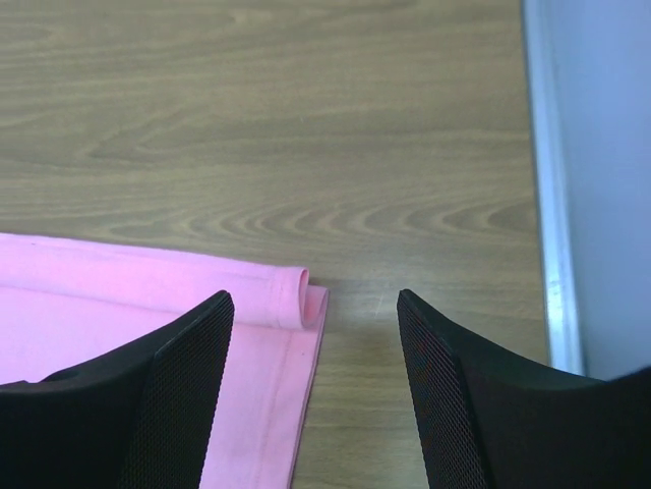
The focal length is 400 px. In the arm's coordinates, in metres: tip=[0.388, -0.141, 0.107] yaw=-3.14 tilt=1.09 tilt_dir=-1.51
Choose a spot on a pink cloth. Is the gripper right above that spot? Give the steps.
Pink cloth: pixel (62, 285)
Spot straight below the gripper: (337, 314)
Offset right in the picture ≈ -0.188 m
Offset up in the picture ≈ 0.021 m
Picture right, in the arm's axes = (cos(yaw), sin(yaw)) = (cos(-3.14), sin(-3.14)) = (-1.000, -0.002)
Picture up, in the arm's axes = (-sin(yaw), cos(yaw)) = (0.002, -1.000)
Move = offset right × picture right + offset up × picture up = -0.188 × (-1.000, -0.002) + 0.021 × (0.002, -1.000) = (0.188, -0.021) m
Target = tip + move = (0.388, -0.141) + (0.188, -0.021) = (0.576, -0.162) m
Distance to move = √(0.188² + (-0.021)²) = 0.189 m
Lined up (within 0.02 m)? 0.189 ≥ 0.02, so no
